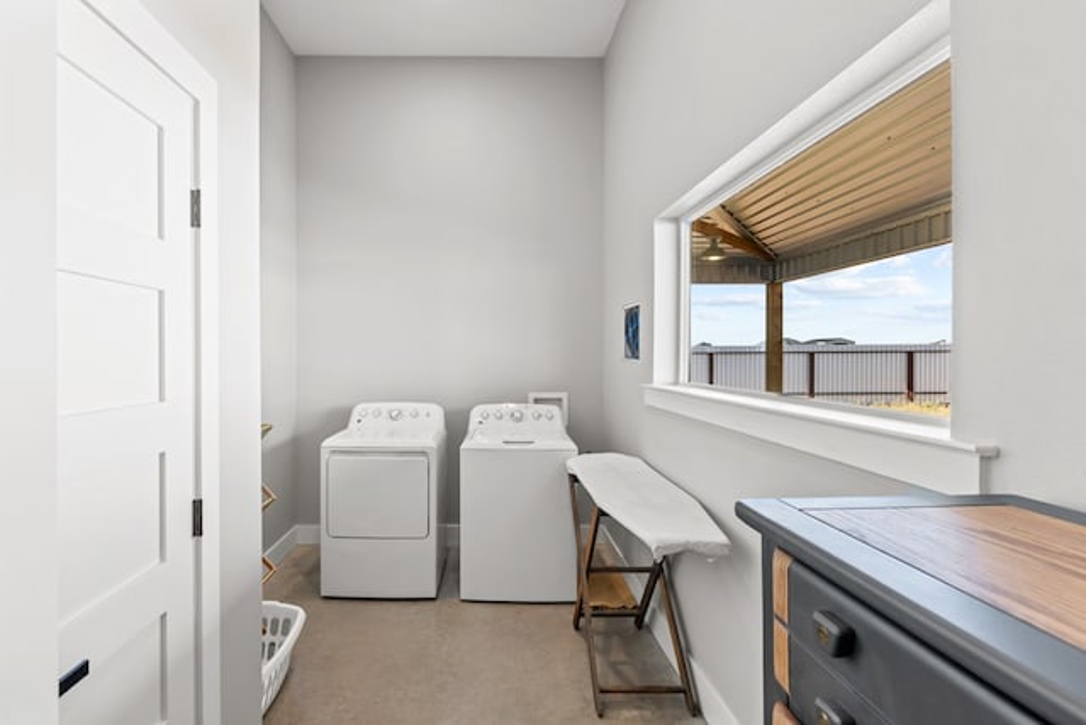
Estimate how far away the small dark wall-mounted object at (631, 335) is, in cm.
296.3
